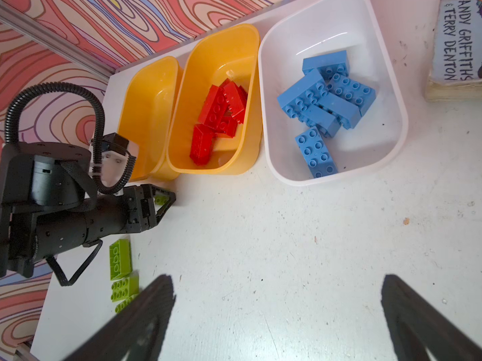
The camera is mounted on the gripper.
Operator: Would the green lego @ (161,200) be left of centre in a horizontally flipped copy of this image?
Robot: no
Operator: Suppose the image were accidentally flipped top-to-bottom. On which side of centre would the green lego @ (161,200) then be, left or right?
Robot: left
